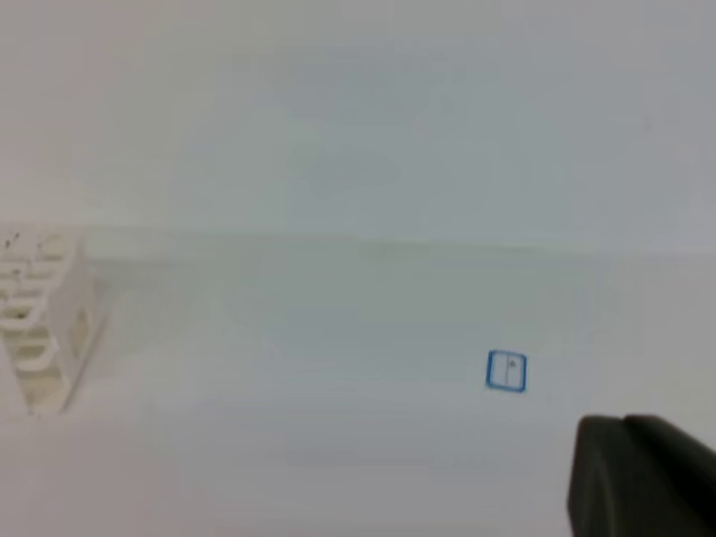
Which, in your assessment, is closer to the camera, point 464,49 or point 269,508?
point 269,508

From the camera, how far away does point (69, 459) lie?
14.29 inches

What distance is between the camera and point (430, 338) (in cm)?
46.0

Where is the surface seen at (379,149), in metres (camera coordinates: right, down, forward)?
(0.026, -0.105, 0.512)

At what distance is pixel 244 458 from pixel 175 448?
39mm

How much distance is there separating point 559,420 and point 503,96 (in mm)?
230

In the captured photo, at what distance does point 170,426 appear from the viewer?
0.384 meters

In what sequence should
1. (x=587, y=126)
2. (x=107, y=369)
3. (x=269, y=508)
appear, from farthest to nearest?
(x=587, y=126)
(x=107, y=369)
(x=269, y=508)

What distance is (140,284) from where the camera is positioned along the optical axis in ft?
1.599

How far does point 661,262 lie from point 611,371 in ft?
0.500

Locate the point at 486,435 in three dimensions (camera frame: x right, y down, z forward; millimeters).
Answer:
(81, 85, 394)

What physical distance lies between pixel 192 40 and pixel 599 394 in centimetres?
35.6

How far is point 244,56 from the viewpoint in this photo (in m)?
0.475

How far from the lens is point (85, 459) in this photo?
1.193 feet

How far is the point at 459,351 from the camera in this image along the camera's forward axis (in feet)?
1.480

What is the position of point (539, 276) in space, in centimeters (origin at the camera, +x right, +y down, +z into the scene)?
(15.0, -0.9, 52.6)

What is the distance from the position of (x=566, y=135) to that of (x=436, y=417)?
0.240 m

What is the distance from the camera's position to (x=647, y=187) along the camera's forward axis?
0.525 meters

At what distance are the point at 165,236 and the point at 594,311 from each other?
331mm

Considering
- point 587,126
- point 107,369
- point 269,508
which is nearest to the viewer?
point 269,508

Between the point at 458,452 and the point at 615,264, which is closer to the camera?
the point at 458,452

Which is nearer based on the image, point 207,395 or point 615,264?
point 207,395

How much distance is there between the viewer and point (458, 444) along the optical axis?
0.387 metres
